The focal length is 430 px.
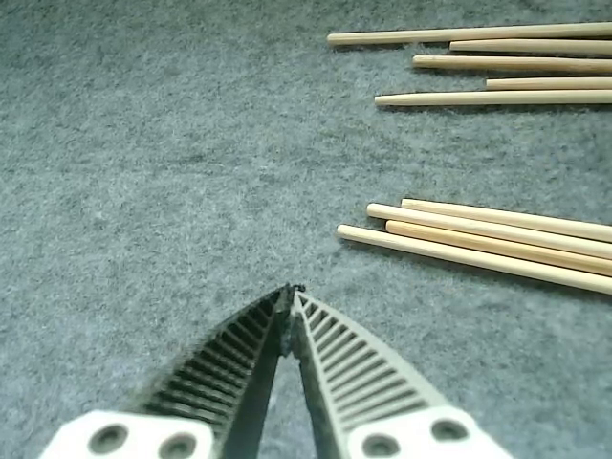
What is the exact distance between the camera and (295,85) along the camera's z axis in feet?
0.747

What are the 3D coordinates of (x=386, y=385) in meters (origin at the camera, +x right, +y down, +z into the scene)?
(0.017, 0.032, 0.088)

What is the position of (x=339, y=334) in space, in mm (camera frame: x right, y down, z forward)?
(9, 26, 107)

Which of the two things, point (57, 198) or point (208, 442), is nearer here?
point (208, 442)

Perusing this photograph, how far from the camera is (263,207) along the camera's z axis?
20.0 centimetres

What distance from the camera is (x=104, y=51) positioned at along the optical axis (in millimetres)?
282

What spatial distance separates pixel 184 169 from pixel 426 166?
0.120 meters

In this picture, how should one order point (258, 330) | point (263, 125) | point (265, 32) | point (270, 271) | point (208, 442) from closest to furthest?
point (208, 442), point (258, 330), point (270, 271), point (263, 125), point (265, 32)

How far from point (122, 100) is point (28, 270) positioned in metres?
0.108

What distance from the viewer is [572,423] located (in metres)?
0.137

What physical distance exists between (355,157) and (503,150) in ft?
0.206

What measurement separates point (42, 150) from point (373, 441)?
0.259 meters

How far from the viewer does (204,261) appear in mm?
196

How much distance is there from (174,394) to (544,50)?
208 millimetres

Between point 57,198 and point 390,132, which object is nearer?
point 390,132

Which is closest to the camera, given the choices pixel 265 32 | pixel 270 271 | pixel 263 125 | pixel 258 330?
pixel 258 330

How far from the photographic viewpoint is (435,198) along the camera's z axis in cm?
18.1

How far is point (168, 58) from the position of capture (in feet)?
0.862

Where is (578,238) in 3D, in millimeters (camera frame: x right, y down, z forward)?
(98, 3, 156)

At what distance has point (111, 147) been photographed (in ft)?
0.790

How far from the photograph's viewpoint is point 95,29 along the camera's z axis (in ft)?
0.971

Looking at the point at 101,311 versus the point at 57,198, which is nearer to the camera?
the point at 101,311

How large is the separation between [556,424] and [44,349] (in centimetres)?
20.7
